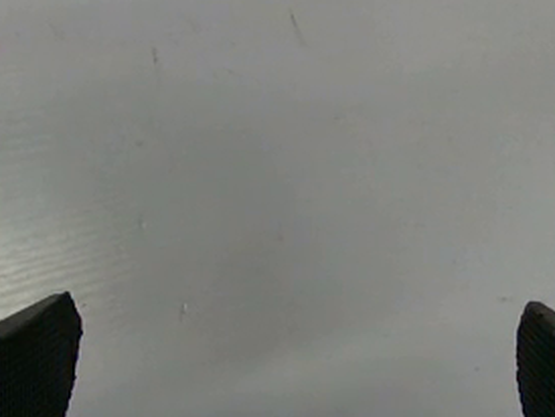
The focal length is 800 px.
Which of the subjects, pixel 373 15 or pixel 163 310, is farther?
pixel 373 15

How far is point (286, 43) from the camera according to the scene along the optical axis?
34.7 centimetres

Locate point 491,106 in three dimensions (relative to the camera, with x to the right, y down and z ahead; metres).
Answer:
(0.100, -0.048, 0.366)

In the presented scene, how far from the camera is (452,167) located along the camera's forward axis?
1.166ft

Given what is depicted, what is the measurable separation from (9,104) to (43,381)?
0.669 feet

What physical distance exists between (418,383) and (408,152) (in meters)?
0.101

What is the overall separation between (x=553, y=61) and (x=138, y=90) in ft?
0.653

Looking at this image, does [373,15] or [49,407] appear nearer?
[49,407]

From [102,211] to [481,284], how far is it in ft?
0.542

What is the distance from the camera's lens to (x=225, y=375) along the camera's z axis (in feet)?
1.030

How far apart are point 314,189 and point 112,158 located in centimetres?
8.4

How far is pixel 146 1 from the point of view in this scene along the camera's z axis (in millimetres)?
336

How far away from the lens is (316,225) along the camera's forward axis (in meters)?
0.335

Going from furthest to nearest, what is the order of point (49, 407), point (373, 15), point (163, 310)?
1. point (373, 15)
2. point (163, 310)
3. point (49, 407)

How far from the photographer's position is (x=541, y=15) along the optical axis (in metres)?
0.383

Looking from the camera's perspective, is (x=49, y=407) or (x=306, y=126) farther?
(x=306, y=126)

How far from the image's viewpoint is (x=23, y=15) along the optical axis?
1.057ft

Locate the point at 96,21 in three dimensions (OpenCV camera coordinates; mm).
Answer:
(-74, -76, 329)

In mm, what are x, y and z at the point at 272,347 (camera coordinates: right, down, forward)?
(-2, 56, 320)

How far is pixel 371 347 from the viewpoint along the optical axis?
12.99 inches

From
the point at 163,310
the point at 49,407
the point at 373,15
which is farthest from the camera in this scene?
the point at 373,15

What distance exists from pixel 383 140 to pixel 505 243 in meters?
0.073

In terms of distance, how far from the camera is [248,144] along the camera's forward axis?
0.334 metres
